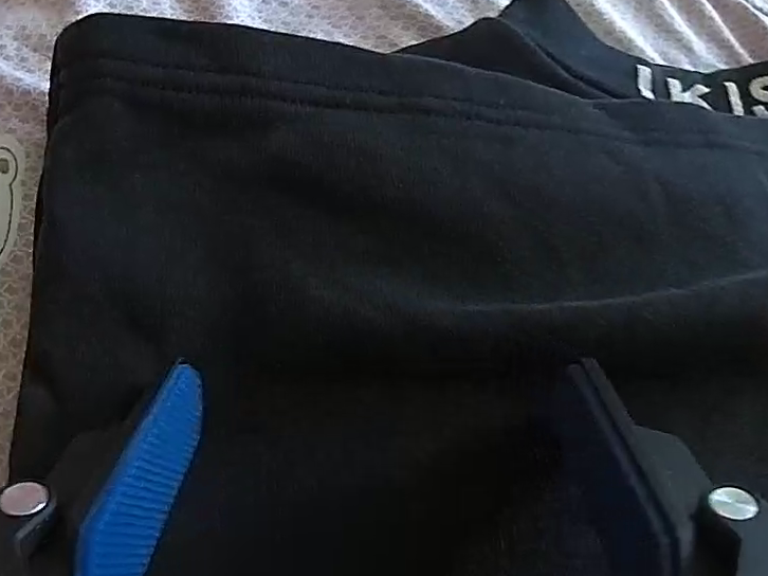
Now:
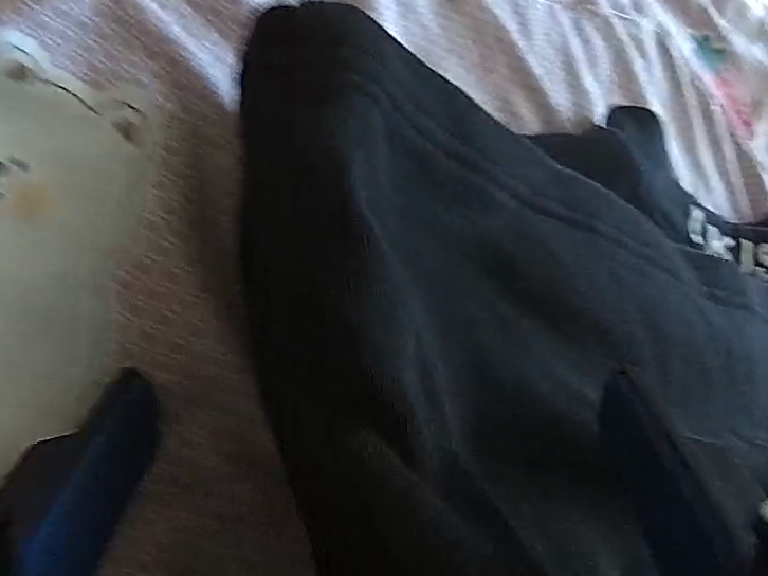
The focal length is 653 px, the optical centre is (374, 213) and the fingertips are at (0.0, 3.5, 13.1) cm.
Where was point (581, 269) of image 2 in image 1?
[406, 155]
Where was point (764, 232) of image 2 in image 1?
[753, 67]
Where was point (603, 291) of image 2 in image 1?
[437, 171]
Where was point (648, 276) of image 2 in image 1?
[522, 140]
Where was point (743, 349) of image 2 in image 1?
[717, 191]
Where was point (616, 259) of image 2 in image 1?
[463, 133]
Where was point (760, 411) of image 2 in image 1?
[757, 253]
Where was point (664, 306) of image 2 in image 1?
[553, 168]
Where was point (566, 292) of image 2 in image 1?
[382, 185]
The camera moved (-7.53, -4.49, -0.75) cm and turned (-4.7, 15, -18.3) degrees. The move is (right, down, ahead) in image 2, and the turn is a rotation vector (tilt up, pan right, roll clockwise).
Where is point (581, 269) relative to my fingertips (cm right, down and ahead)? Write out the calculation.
Match in image 1: (406, 155)
Lens distortion: small
Without the rotation = (406, 155) rotated by (4.7, -15, 18.3) degrees = (261, 85)
Shift in x = 261 - 581 = -320 px
Pixels from centre = 261 - 374 = -113 px
Depth = (focal length × move right - pixels from centre × move ahead) / shift = (653 × (-7.53) - (-113) × (-0.75)) / (-320) = (-4917.09 - 84.75) / (-320) = -5001.84 / (-320) = 15.6 cm
Right of the camera ≈ 5.1 cm
Down from the camera ≈ 1.4 cm
Offset = (right, down, depth) - fingertips = (5.1, 1.4, 15.6) - (0.0, 3.5, 13.1) = (5.1, -2.1, 2.5) cm
Between the fingers? no
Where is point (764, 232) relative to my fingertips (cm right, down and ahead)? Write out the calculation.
Match in image 1: (753, 67)
Lens distortion: large, but it mostly cancels out here
Without the rotation = (753, 67) rotated by (4.7, -15, 18.3) degrees = (587, 120)
Shift in x = 587 - 764 = -177 px
Pixels from centre = 587 - 374 = 213 px
Depth = (focal length × move right - pixels from centre × move ahead) / shift = (653 × (-7.53) - 213 × (-0.75)) / (-177) = (-4917.09 - (-159.75)) / (-177) = -4757.34 / (-177) = 26.9 cm
Right of the camera ≈ 18.4 cm
Down from the camera ≈ 0.9 cm
Offset = (right, down, depth) - fingertips = (18.4, 0.9, 26.9) - (0.0, 3.5, 13.1) = (18.4, -2.6, 13.8) cm
Between the fingers? no
